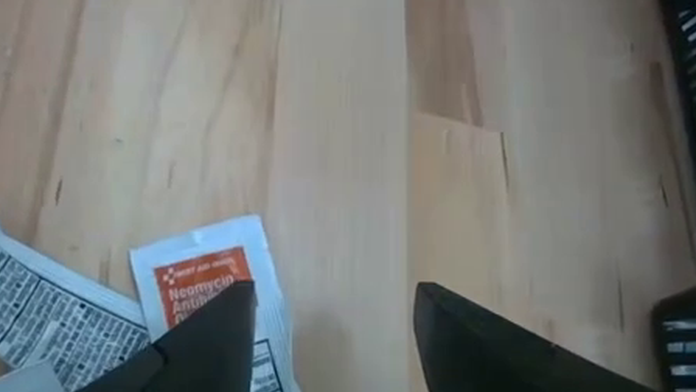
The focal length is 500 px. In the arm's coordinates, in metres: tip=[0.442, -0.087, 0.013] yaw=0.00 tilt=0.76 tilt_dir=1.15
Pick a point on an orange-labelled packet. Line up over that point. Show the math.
Orange-labelled packet: pixel (271, 318)
Going straight down, the gripper lands at: (297, 312)
Error right in the picture ≈ -0.007 m
Error up in the picture ≈ -0.002 m
Picture right, in the arm's axes = (cos(yaw), sin(yaw)) = (cos(0.00), sin(0.00)) = (1.000, 0.000)
Picture up, in the arm's axes = (-sin(yaw), cos(yaw)) = (0.000, 1.000)
Move = error right * picture right + error up * picture up = -0.007 * (1.000, 0.000) + (-0.002) * (0.000, 1.000) = (-0.007, -0.002) m
Target = tip + move = (0.442, -0.087) + (-0.007, -0.002) = (0.435, -0.089) m
Length of the move = sqrt((-0.007)^2 + (-0.002)^2) = 0.007 m
Lined up before the move (within 0.02 m)? 0.007 < 0.02, so yes
